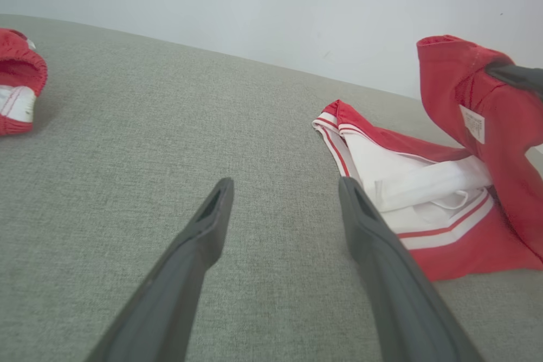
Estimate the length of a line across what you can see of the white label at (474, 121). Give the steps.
Real size ≈ 3.1 cm
Opposite edges: (460, 105), (485, 134)
Size in the image = √((485 − 460)² + (134 − 105)²) = 38 px
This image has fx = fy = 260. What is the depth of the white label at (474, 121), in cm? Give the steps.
Depth = focal length × real size / size in the image = 260 × 3.1 / 38 = 21.2 cm
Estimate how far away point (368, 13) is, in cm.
55.0
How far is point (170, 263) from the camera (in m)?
0.07
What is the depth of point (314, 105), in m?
0.33
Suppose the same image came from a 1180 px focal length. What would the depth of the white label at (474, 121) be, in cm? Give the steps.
Depth = focal length × real size / size in the image = 1180 × 3.1 / 38 = 96.3 cm
